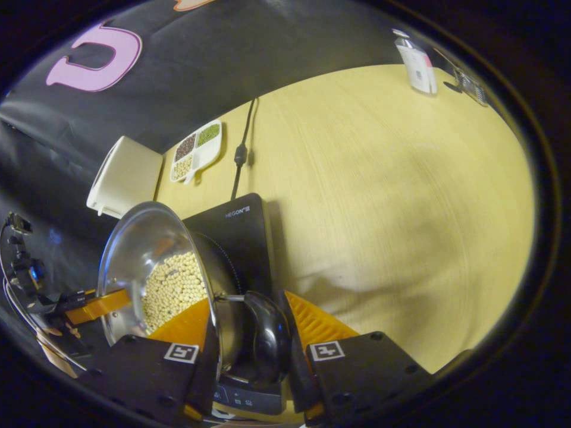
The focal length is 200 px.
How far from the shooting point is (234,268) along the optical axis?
18.1 centimetres

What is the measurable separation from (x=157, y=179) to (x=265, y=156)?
33.7 centimetres

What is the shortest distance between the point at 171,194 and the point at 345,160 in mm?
362

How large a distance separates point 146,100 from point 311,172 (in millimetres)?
439

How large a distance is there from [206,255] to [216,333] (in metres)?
0.059

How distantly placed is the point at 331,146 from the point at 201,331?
0.274 metres

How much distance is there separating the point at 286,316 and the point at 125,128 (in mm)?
601

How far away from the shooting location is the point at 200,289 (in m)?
0.179

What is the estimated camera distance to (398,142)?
0.212 meters

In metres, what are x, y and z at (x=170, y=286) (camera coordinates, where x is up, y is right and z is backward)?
(-0.109, -0.145, -0.197)

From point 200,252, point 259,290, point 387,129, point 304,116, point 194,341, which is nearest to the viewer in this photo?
point 194,341

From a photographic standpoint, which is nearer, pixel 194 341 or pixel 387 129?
pixel 194 341

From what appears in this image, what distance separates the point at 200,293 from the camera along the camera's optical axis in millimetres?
178

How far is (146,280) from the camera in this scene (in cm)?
21.4

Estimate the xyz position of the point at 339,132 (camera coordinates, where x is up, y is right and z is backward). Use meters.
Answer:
(0.138, 0.086, -0.256)

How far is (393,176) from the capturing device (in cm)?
20.3

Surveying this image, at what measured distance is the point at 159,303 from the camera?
7.61 inches

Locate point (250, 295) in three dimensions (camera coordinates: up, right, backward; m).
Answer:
(-0.057, -0.020, -0.105)

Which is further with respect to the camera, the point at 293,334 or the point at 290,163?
the point at 290,163

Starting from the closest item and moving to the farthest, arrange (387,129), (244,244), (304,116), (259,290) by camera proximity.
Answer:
1. (259,290)
2. (244,244)
3. (387,129)
4. (304,116)

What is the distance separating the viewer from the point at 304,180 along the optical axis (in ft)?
0.822

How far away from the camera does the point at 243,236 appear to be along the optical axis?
19.4 centimetres

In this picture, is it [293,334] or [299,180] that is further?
[299,180]
